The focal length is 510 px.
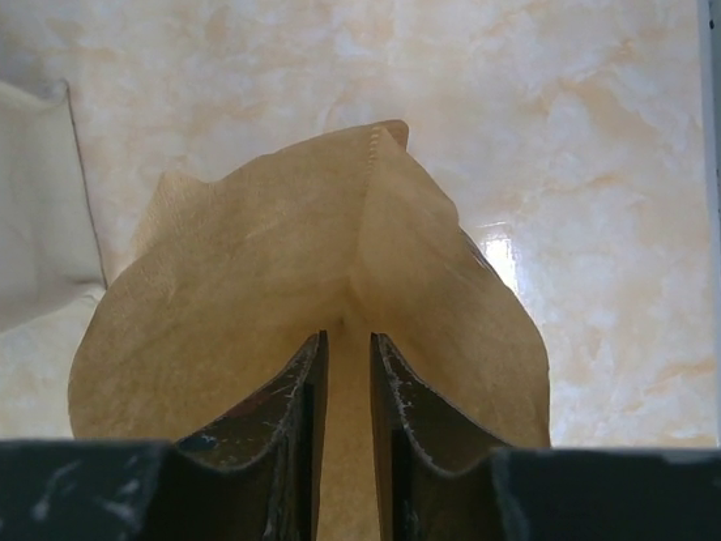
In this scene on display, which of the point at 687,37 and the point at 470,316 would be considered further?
the point at 687,37

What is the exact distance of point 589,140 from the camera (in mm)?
304

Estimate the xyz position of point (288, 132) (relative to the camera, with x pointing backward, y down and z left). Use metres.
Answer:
(-0.319, -0.086, 0.045)

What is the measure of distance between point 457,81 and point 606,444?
25.1 centimetres

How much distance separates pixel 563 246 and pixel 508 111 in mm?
88

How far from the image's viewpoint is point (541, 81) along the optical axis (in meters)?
0.301

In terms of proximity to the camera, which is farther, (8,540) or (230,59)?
(230,59)

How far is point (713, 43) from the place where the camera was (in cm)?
29.1

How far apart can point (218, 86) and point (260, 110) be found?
0.030m

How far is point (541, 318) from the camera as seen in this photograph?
32.3cm

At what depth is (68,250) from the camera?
0.331 meters

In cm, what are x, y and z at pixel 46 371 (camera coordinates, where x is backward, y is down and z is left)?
(-36.2, 7.2, 22.4)

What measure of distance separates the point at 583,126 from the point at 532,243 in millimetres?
75

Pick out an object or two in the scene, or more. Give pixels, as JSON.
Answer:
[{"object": "filter", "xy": [244, 281]}]

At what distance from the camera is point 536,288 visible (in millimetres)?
320

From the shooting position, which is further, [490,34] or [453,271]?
[490,34]

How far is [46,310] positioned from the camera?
30.1 cm

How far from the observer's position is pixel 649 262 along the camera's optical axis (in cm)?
31.1
